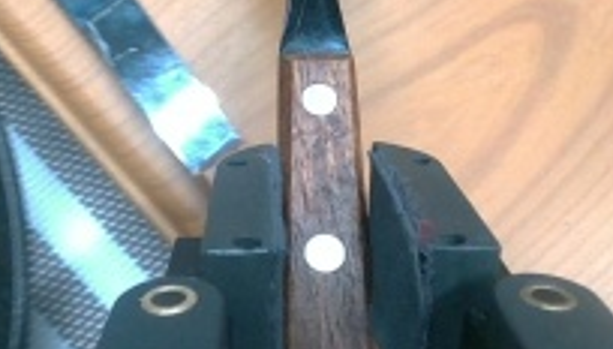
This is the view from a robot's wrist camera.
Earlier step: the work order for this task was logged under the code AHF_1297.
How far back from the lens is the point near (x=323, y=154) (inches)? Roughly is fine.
Approximately 4 inches.
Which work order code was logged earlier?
AHF_1297
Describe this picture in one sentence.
A black gripper holds the wooden handle of a metal utensil above a wood-grain surface, with a shiny metal strip and a dark mesh-patterned area to the left.
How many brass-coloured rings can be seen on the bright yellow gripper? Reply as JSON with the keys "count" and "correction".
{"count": 2, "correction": "The gripper is black, not bright yellow."}
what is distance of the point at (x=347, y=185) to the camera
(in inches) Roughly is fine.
Approximately 4 inches.
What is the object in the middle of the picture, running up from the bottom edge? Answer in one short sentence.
It is a brown wooden handle with two pale round rivets.
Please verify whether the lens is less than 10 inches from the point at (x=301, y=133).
Yes.
